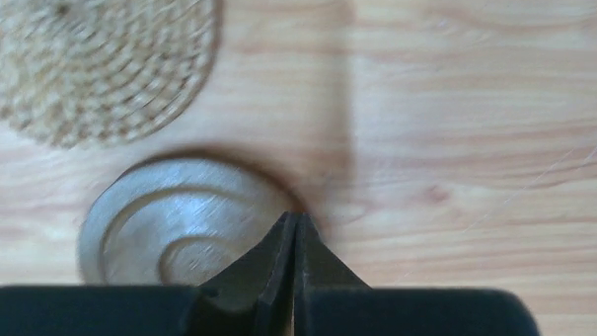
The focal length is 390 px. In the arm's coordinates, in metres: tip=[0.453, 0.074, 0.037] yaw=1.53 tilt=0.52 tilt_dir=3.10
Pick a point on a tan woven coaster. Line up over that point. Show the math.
Tan woven coaster: pixel (109, 21)
Where the gripper would land: (297, 202)
Gap right in the image ~ -0.066 m
Gap up in the image ~ 0.073 m
Image right, in the arm's axes = (cos(yaw), sin(yaw)) = (cos(1.53), sin(1.53)) = (0.041, 0.999)
Image up, in the arm's axes = (-sin(yaw), cos(yaw)) = (-0.999, 0.041)
Move = gap right * image right + gap up * image up = -0.066 * (0.041, 0.999) + 0.073 * (-0.999, 0.041) = (-0.076, -0.063) m
New position = tip + move = (0.453, 0.074) + (-0.076, -0.063) = (0.377, 0.011) m
Distance to move = sqrt((-0.076)**2 + (-0.063)**2) = 0.099 m
Lined up before the move (within 0.02 m)? 0.099 >= 0.02, so no
